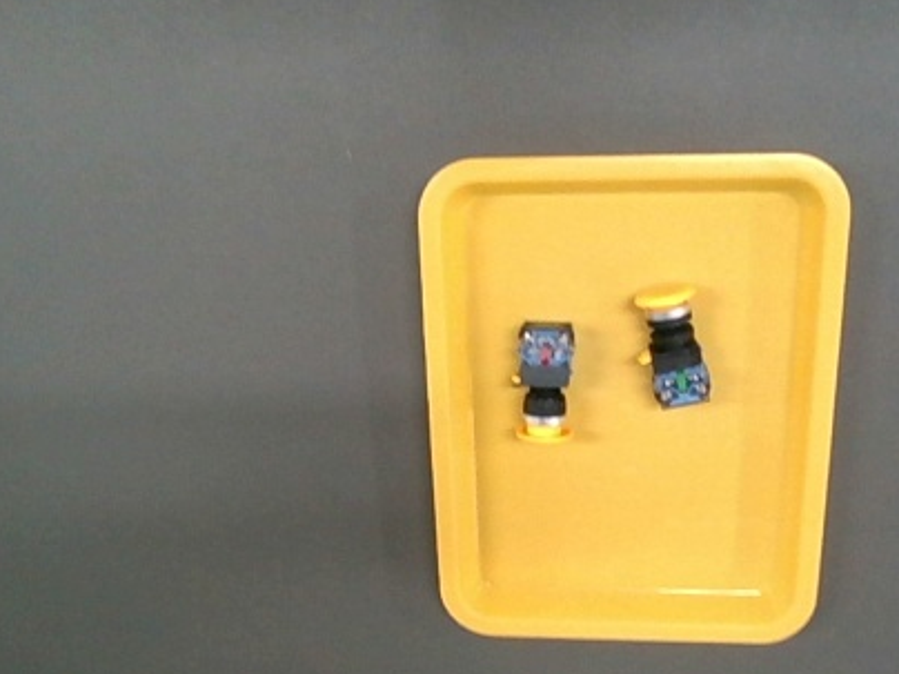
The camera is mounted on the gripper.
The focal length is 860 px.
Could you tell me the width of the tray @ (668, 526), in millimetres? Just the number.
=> 265
